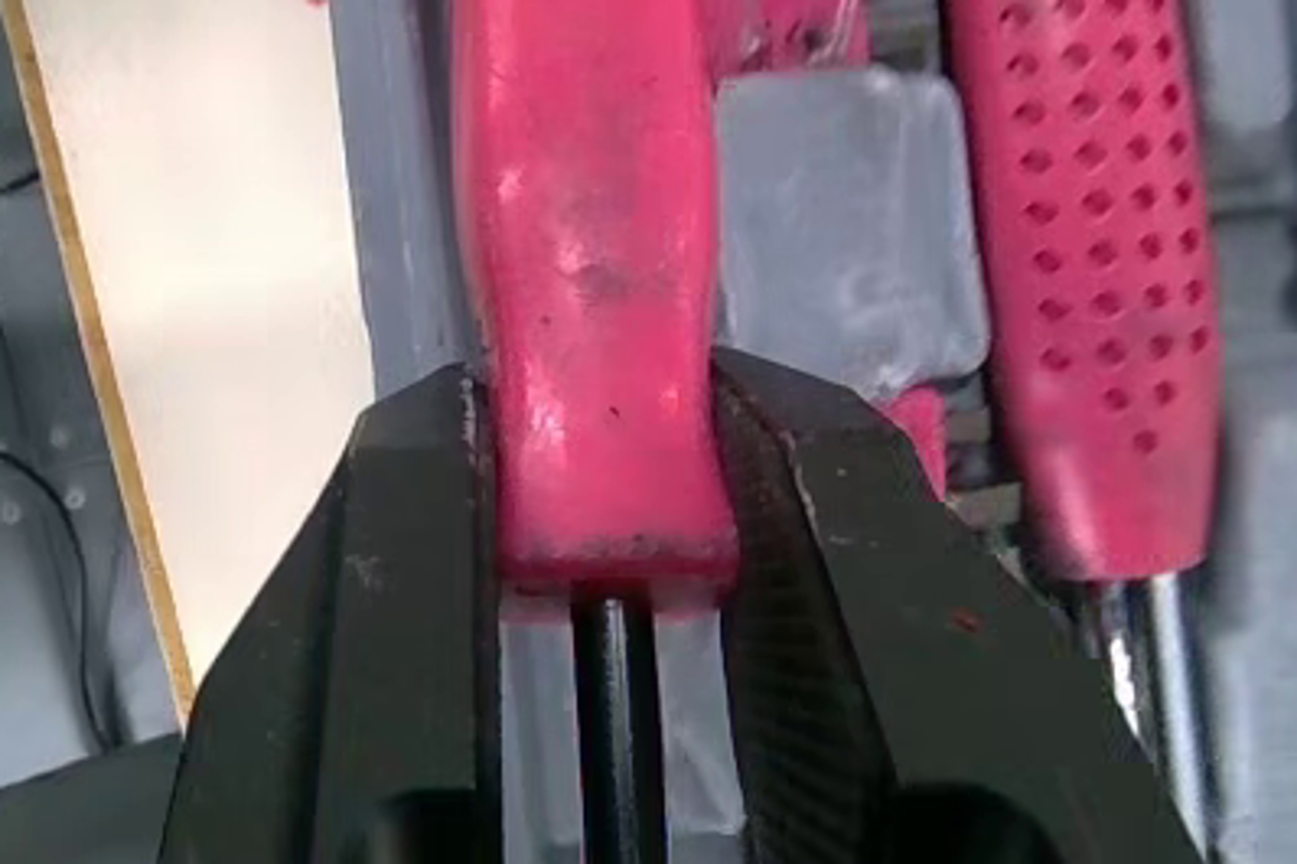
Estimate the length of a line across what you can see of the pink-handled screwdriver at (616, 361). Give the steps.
Physical size ≈ 1.5 cm
Endpoints: (493, 369), (707, 356)
Size in pixels = √((707 − 493)² + (369 − 356)²) = 214 px
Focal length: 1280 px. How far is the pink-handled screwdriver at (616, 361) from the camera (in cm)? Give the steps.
Depth = focal length × physical size / size in pixels = 1280 × 1.5 / 214 = 9.0 cm
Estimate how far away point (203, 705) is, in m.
0.064
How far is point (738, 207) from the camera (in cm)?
12.0
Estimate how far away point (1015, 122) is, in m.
0.119
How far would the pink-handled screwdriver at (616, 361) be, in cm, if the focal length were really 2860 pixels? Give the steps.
Depth = focal length × physical size / size in pixels = 2860 × 1.5 / 214 = 20.0 cm
